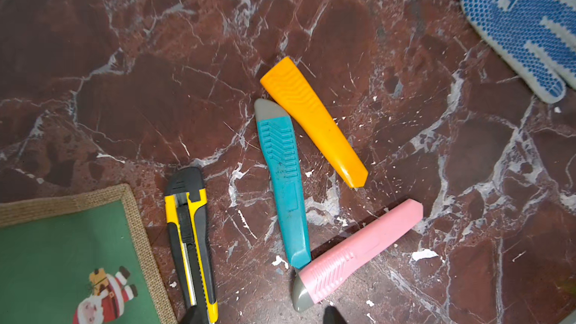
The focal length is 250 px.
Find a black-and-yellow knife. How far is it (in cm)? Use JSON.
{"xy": [186, 199], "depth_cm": 23.5}
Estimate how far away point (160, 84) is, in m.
0.248
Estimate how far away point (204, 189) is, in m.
0.239
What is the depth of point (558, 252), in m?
0.274
